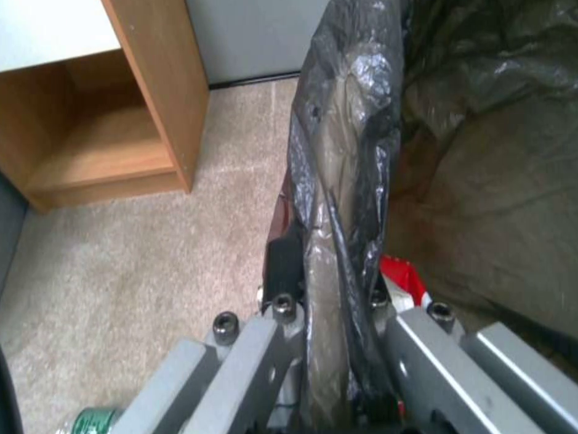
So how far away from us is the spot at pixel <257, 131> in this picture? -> It's about 83.7 centimeters away.
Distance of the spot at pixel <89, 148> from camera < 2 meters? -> yes
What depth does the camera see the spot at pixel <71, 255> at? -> Looks like 69.4 centimeters.
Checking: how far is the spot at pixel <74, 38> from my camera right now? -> 48.5 centimeters from the camera.
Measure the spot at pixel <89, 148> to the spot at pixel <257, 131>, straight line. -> It comes to 43.8 centimeters.
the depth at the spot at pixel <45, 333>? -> The depth is 60.1 centimeters.
